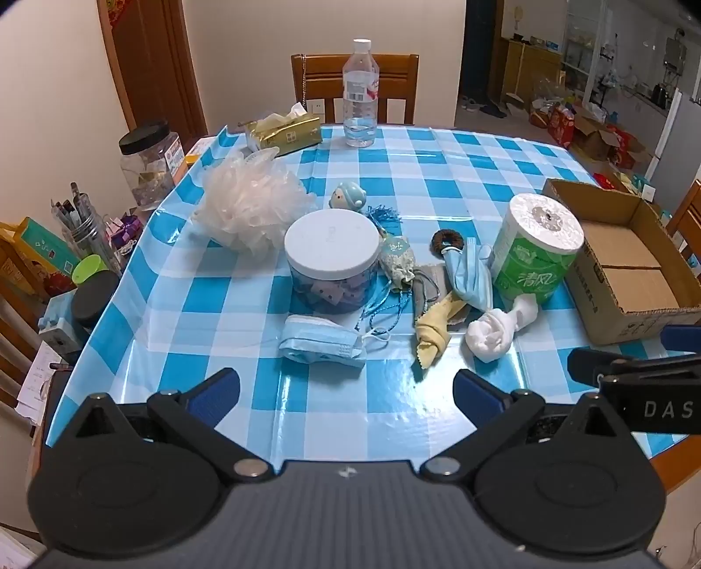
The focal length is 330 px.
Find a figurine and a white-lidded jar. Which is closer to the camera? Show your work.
Figurine: at (349, 196), depth ≈ 43.4 cm
White-lidded jar: at (332, 247), depth ≈ 32.3 cm
Depths: 32.3 < 43.4
Closer to the camera: white-lidded jar
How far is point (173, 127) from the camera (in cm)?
182.1
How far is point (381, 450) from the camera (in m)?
0.26
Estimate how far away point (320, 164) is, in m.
0.57
